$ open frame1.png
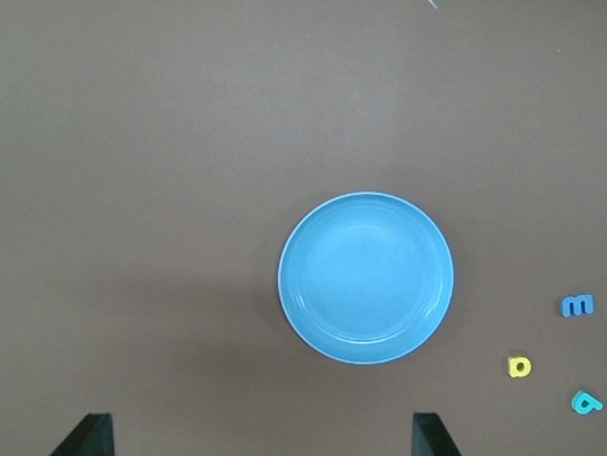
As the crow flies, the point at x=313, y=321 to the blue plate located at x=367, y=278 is 80 millimetres.
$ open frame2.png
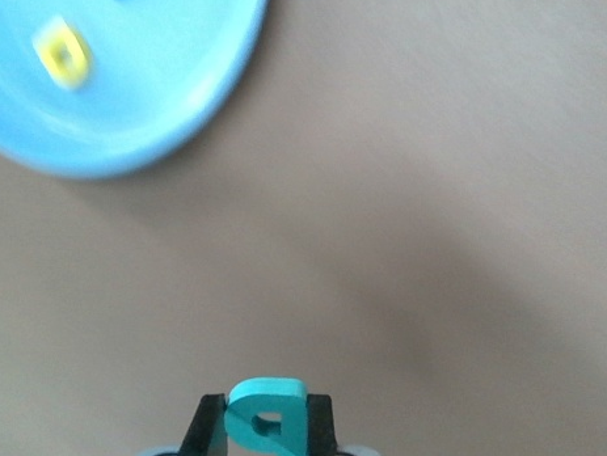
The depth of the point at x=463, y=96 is 218 millimetres.
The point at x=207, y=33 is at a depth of 230 millimetres.
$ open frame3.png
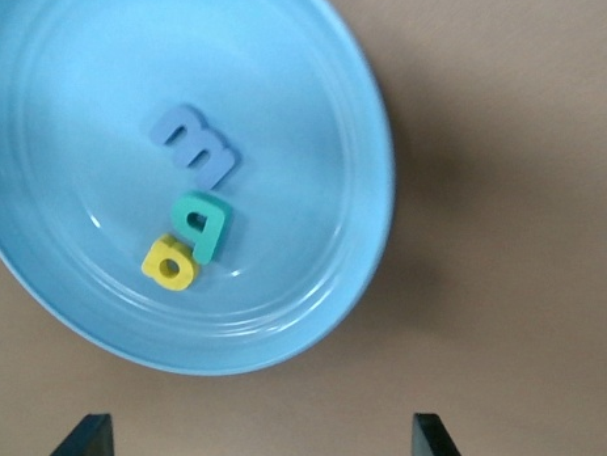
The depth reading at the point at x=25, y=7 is 201 millimetres.
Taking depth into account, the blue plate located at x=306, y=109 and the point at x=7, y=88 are 133 millimetres apart.
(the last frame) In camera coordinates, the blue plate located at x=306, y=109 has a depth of 204 millimetres.
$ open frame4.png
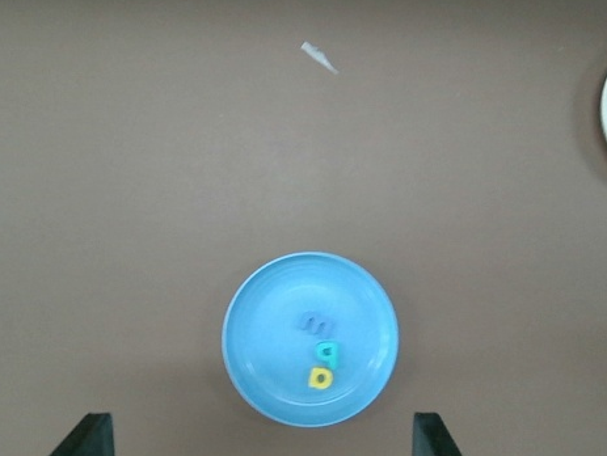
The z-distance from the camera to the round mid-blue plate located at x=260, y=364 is 586 millimetres.
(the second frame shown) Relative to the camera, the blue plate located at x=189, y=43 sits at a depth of 234 millimetres.
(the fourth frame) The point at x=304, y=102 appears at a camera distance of 605 millimetres.
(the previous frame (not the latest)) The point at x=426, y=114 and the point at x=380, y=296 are 86 millimetres apart.
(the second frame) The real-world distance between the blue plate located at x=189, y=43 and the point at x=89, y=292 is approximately 148 millimetres.
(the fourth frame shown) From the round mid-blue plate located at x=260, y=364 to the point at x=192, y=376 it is 81 millimetres.
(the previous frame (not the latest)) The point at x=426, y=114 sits 202 millimetres from the camera.
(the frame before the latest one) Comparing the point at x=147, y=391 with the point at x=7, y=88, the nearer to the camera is the point at x=7, y=88.
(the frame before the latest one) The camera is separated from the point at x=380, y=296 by 238 millimetres.
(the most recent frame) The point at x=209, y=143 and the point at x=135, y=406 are 318 millimetres apart.
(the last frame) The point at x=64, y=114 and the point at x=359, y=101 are 348 millimetres apart.
